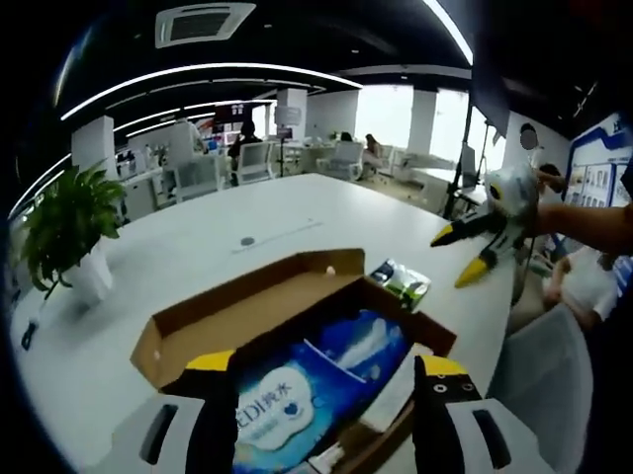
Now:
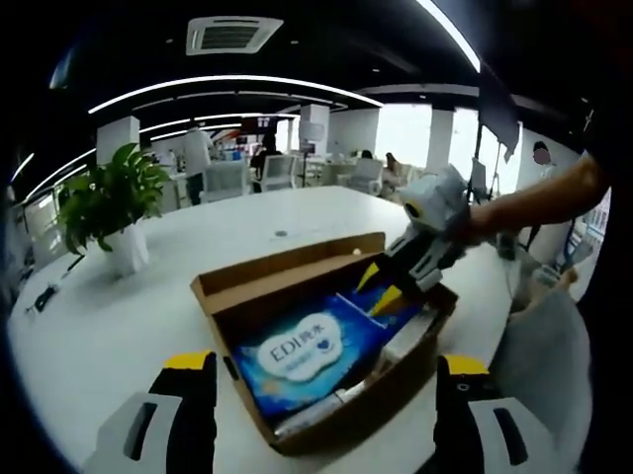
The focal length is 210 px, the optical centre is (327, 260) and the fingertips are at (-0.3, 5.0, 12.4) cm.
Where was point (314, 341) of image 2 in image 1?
[280, 404]
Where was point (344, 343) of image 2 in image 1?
[315, 404]
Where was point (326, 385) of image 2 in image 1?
[298, 453]
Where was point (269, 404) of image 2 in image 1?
[242, 472]
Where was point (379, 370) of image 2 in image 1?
[357, 439]
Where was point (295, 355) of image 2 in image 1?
[260, 422]
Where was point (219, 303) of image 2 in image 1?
[173, 356]
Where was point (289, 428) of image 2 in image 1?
out of view
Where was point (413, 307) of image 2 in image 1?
[399, 353]
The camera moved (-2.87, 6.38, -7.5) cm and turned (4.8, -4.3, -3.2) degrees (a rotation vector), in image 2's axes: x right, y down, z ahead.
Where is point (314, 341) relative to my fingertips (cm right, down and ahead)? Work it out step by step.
Same point in image 1: (280, 404)
Lens distortion: too large to triangulate
Depth ≈ 24.4 cm
Right of the camera ≈ -1.6 cm
Down from the camera ≈ 9.9 cm
Offset = (right, down, depth) − fingertips = (-1.6, 9.9, 24.4) − (-0.3, 5.0, 12.4) = (-1.3, 4.9, 12.0) cm
Between the fingers? no
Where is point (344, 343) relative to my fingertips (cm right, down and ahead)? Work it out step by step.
Same point in image 1: (315, 404)
Lens distortion: too large to triangulate
Depth ≈ 24.4 cm
Right of the camera ≈ 2.1 cm
Down from the camera ≈ 10.2 cm
Offset = (right, down, depth) − fingertips = (2.1, 10.2, 24.4) − (-0.3, 5.0, 12.4) = (2.4, 5.2, 12.0) cm
Between the fingers? no
